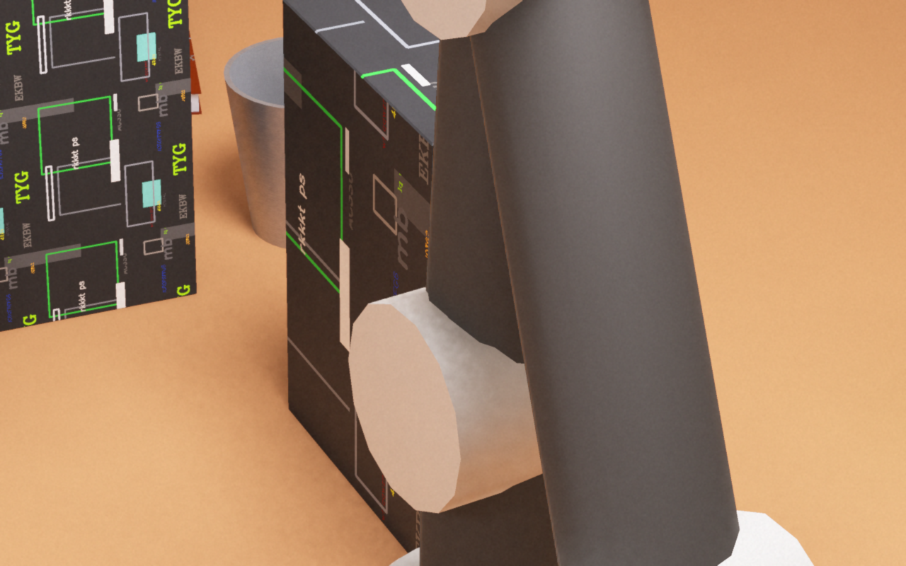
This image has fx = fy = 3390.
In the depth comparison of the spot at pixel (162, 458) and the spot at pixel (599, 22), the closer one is the spot at pixel (599, 22).
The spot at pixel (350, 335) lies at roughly 156 centimetres from the camera.
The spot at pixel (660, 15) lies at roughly 206 centimetres from the camera.
